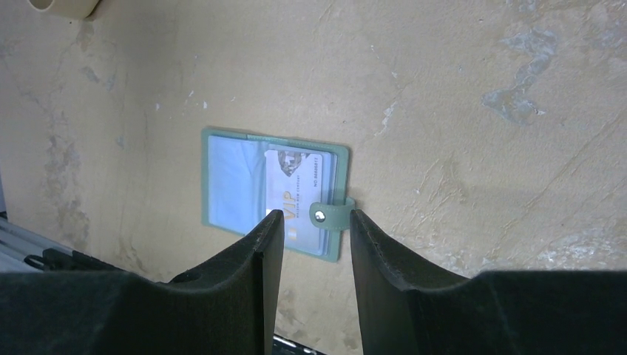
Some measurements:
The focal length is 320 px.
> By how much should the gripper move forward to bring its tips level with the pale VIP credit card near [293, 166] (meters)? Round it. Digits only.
0.11
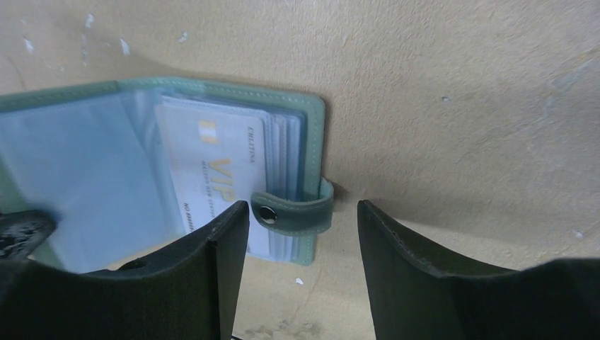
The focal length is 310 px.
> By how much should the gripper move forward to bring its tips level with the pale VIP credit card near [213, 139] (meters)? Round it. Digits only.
0.02
